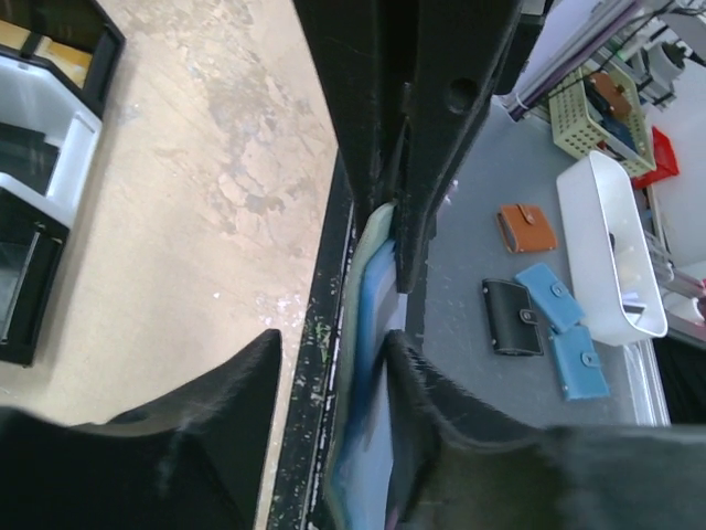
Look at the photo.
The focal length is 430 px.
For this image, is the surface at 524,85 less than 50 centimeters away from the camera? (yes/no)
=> No
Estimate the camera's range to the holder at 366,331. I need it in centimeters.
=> About 11.8 centimeters from the camera.
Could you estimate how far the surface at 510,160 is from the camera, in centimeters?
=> Maybe 77.1 centimeters.
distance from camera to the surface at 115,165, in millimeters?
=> It's 441 millimeters away.
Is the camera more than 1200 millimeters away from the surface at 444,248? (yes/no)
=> No
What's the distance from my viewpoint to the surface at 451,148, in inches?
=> Roughly 4.5 inches from the viewpoint.
